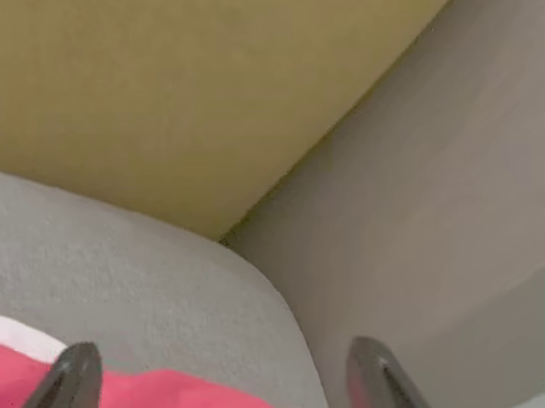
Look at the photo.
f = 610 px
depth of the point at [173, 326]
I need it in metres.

0.341 m, roughly.

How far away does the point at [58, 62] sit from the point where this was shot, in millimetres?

It's roughly 363 mm from the lens.

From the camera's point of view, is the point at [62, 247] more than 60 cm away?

no

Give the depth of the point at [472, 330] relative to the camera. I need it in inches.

It's roughly 14.6 in from the lens.

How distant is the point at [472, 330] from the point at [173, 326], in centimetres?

About 17.8 cm.

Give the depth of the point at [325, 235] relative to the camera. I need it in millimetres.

That's 458 mm.

